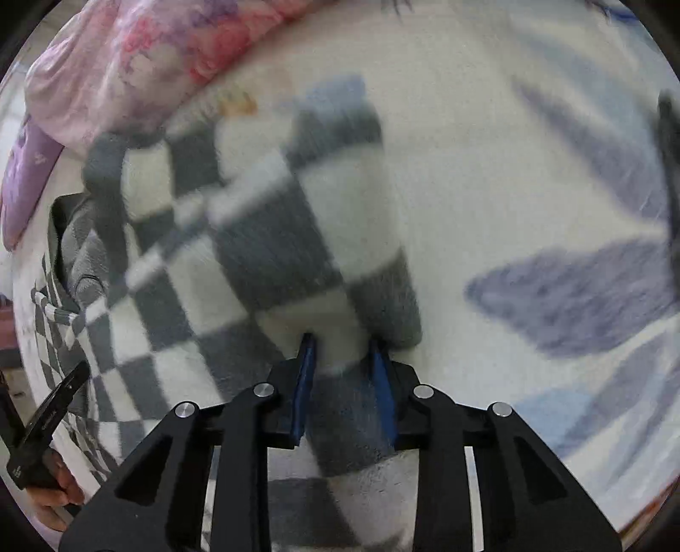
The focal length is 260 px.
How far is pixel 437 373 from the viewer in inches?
4.42

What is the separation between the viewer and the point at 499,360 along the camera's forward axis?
106mm

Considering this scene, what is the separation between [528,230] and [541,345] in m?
0.06

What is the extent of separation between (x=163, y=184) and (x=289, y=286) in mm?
113

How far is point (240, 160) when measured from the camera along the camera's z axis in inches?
4.97

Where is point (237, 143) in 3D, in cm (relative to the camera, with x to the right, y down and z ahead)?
(-5.9, -7.6, 12.8)

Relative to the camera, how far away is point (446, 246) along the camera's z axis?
0.11 m

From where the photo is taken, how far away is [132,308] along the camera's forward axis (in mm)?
134

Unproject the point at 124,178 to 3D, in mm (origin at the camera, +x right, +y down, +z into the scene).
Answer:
(-158, -73, 133)

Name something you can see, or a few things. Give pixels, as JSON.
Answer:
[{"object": "sweater", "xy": [272, 237]}]

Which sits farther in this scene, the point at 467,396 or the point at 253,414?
the point at 467,396

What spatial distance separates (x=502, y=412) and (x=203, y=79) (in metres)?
0.24

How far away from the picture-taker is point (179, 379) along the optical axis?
0.417ft

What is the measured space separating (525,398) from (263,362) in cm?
13.6

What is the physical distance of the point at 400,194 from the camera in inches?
4.68

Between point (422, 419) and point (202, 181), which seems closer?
point (422, 419)

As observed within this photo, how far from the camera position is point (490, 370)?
0.350ft
